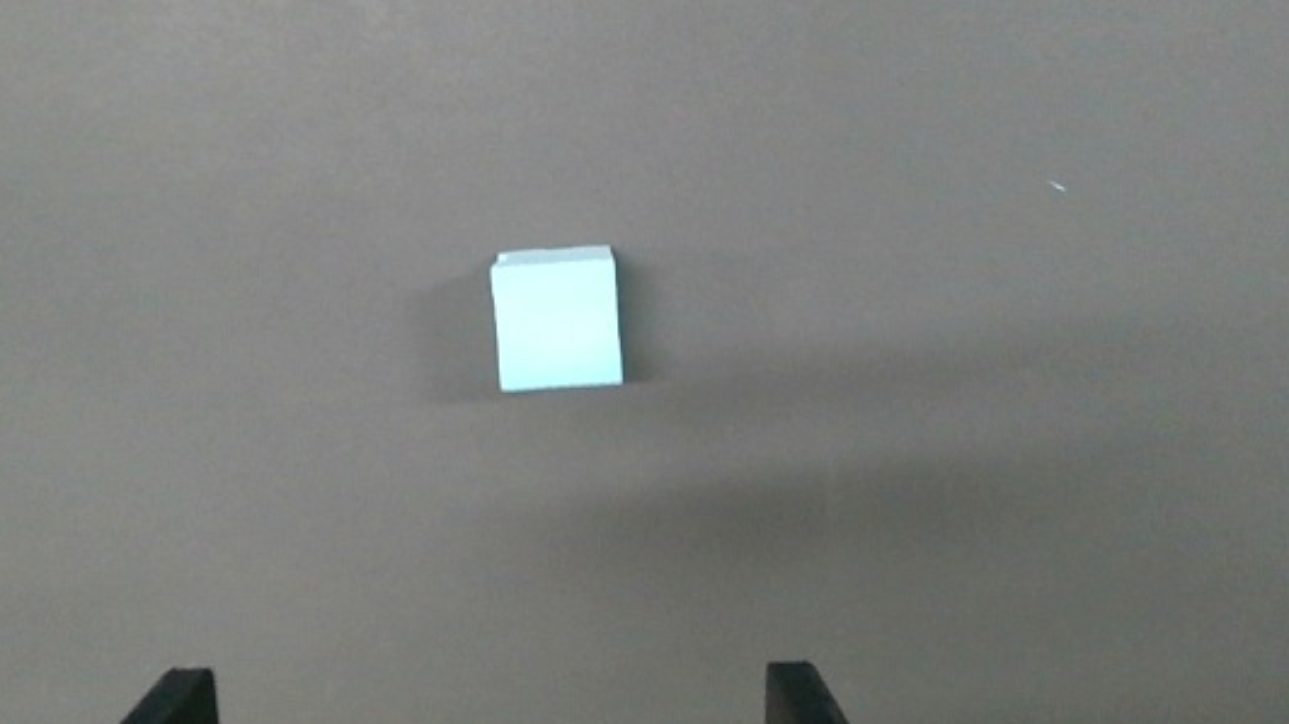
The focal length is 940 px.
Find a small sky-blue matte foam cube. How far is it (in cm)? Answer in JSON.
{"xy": [556, 294], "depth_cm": 43.6}
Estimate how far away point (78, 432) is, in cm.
51.7
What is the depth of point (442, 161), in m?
0.483
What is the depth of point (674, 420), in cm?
51.1
